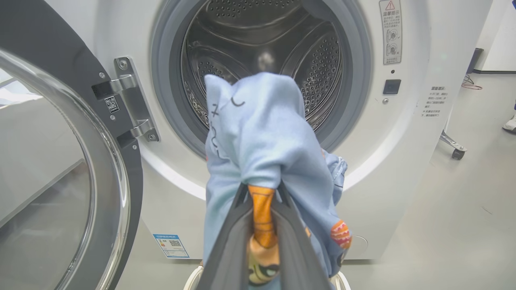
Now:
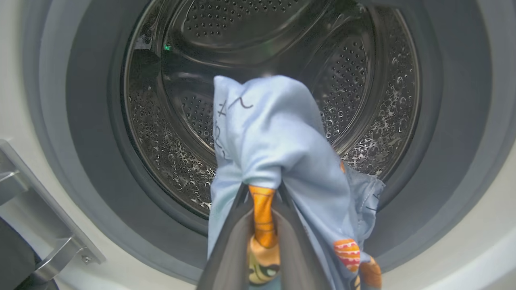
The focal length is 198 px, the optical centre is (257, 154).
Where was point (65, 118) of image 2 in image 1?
[169, 51]
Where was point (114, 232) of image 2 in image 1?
[172, 119]
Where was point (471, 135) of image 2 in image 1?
[352, 85]
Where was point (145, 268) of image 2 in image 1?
[181, 149]
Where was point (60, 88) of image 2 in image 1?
[172, 37]
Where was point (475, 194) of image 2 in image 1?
[355, 117]
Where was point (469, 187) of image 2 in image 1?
[352, 112]
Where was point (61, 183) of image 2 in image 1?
[155, 85]
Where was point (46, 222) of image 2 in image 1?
[137, 108]
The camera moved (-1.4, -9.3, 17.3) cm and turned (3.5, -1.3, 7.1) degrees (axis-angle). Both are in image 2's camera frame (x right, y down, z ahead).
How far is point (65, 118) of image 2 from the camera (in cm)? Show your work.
Match in image 1: (169, 51)
Lens distortion: too large to triangulate
Depth ≈ 12.3 cm
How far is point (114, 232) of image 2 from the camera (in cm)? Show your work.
Match in image 1: (172, 119)
Lens distortion: small
Corrected for the turn = (172, 119) rotated by (-3.5, 1.3, -7.1) degrees = (175, 142)
Disparity in y = 142 − 232 = -90 px
Pixels from centre = 142 − 154 = -12 px
Depth = (focal length × move down − pixels from centre × move ahead) ÷ disparity = (198 × (-9.3) − (-12) × 17.3) ÷ (-90) = (-1841.4 − (-207.6)) ÷ (-90) = -1633.8 ÷ (-90) = 18.2 cm
